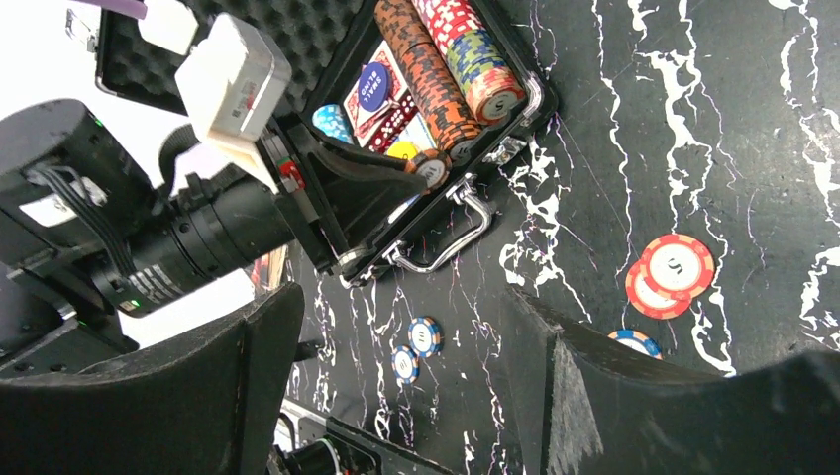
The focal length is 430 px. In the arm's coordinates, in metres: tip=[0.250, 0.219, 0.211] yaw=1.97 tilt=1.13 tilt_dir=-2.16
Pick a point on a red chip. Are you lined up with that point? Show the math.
Red chip: at (678, 262)
Spot straight below the gripper: (635, 264)
Error right in the picture ≈ 0.025 m
Error up in the picture ≈ 0.003 m
Picture right, in the arm's axes = (cos(yaw), sin(yaw)) = (cos(1.97), sin(1.97)) = (-0.389, 0.921)
Picture up, in the arm's axes = (-sin(yaw), cos(yaw)) = (-0.921, -0.389)
Move = error right × picture right + error up × picture up = 0.025 × (-0.389, 0.921) + 0.003 × (-0.921, -0.389) = (-0.012, 0.022) m
New position = tip + move = (0.250, 0.219) + (-0.012, 0.022) = (0.238, 0.241) m
Length of the move = √((-0.012)² + 0.022²) = 0.025 m
Lined up (within 0.02 m)? 0.025 ≥ 0.02, so no
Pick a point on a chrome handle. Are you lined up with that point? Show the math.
Chrome handle: at (462, 192)
Spot straight below the gripper: (635, 264)
Error right in the picture ≈ -0.124 m
Error up in the picture ≈ 0.053 m
Picture right, in the arm's axes = (cos(yaw), sin(yaw)) = (cos(1.97), sin(1.97)) = (-0.389, 0.921)
Picture up, in the arm's axes = (-sin(yaw), cos(yaw)) = (-0.921, -0.389)
Move = error right × picture right + error up × picture up = -0.124 × (-0.389, 0.921) + 0.053 × (-0.921, -0.389) = (-0.001, -0.135) m
New position = tip + move = (0.250, 0.219) + (-0.001, -0.135) = (0.249, 0.084) m
Length of the move = √((-0.001)² + (-0.135)²) = 0.135 m
Lined up (within 0.02 m)? 0.135 ≥ 0.02, so no
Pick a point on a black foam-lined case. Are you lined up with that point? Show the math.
Black foam-lined case: at (325, 34)
Spot straight below the gripper: (635, 264)
Error right in the picture ≈ -0.282 m
Error up in the picture ≈ 0.227 m
Picture right, in the arm's axes = (cos(yaw), sin(yaw)) = (cos(1.97), sin(1.97)) = (-0.389, 0.921)
Picture up, in the arm's axes = (-sin(yaw), cos(yaw)) = (-0.921, -0.389)
Move = error right × picture right + error up × picture up = -0.282 × (-0.389, 0.921) + 0.227 × (-0.921, -0.389) = (-0.099, -0.348) m
New position = tip + move = (0.250, 0.219) + (-0.099, -0.348) = (0.151, -0.129) m
Length of the move = √((-0.099)² + (-0.348)²) = 0.362 m
Lined up (within 0.02 m)? 0.362 ≥ 0.02, so no
